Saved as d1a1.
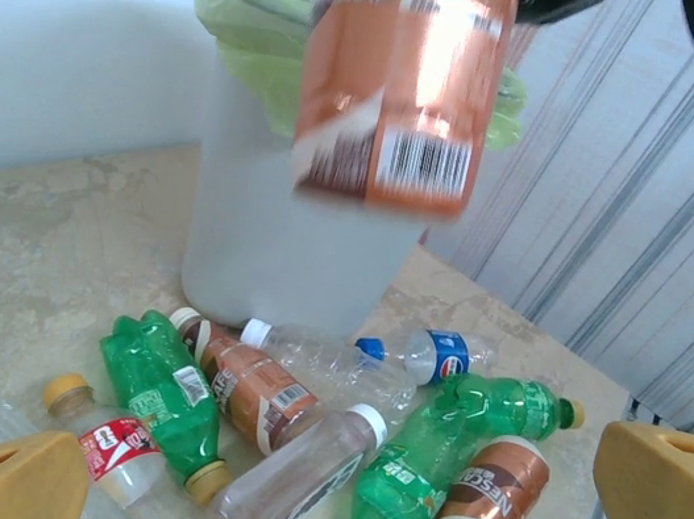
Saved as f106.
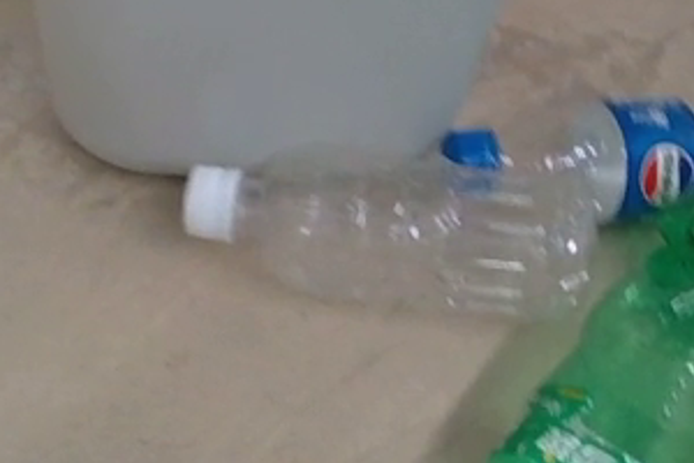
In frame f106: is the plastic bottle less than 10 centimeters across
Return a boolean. true
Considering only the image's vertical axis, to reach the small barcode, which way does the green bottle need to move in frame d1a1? up
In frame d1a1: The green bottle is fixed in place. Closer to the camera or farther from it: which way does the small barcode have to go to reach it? farther
